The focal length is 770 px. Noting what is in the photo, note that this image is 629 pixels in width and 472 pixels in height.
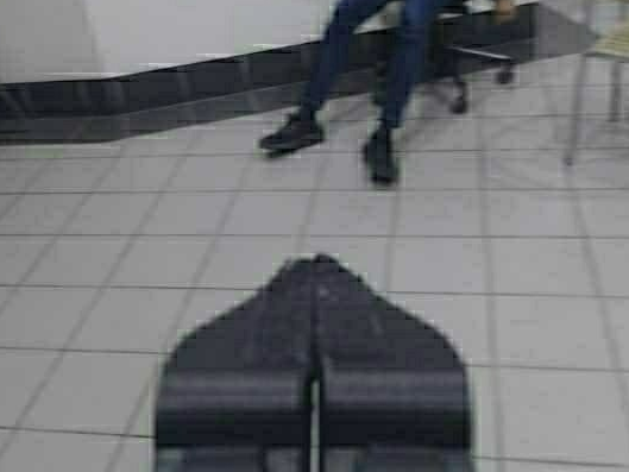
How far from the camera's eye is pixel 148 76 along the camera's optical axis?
119.48 inches

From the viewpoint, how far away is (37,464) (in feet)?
5.449

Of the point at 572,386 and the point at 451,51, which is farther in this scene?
the point at 451,51

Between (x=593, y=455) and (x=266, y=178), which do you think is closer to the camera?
(x=593, y=455)

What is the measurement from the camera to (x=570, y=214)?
7.098 ft

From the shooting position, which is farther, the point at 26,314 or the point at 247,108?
the point at 247,108

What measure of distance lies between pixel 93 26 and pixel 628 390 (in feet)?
7.495

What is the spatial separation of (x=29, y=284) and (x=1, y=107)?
1.246 metres

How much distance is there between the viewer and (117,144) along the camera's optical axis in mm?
2913

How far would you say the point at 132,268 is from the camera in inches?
87.71

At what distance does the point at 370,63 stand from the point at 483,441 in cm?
199.7

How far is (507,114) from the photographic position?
2.730 m

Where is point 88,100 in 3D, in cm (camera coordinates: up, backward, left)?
(54.1, -307.7, 89.8)

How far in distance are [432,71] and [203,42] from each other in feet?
2.995

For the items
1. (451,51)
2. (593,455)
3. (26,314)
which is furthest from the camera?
(451,51)

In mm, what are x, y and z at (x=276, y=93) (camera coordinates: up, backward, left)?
(578, -3106, 153)

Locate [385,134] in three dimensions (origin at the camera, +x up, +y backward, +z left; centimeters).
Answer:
(32.5, -244.9, -22.9)

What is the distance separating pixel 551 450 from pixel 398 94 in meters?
1.314

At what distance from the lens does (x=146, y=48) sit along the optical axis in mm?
2979

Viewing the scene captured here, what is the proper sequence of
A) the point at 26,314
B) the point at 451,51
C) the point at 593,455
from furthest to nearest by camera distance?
the point at 451,51, the point at 26,314, the point at 593,455

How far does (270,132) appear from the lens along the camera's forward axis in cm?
283.2

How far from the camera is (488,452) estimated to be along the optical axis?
1.517 m

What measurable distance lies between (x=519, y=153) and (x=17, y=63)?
6.403 feet
